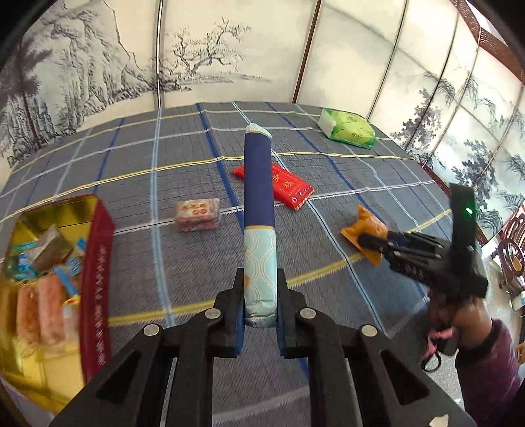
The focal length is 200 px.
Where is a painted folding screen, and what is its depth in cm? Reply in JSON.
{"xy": [203, 59], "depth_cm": 45.2}
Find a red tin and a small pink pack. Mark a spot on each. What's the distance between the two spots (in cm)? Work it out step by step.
Red tin: at (96, 278), depth ≈ 13.8 cm
Small pink pack: at (197, 215), depth ≈ 20.7 cm
Gap across the image ≈ 10.6 cm
Depth gap = 20.7 - 13.8 = 6.9 cm
Total distance = √(gap across the image² + depth gap²) = √(10.6² + 6.9²) = 12.6 cm
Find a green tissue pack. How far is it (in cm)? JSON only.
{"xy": [347, 127], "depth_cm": 40.4}
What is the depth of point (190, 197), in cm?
25.3
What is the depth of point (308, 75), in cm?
59.3
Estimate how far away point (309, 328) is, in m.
0.070
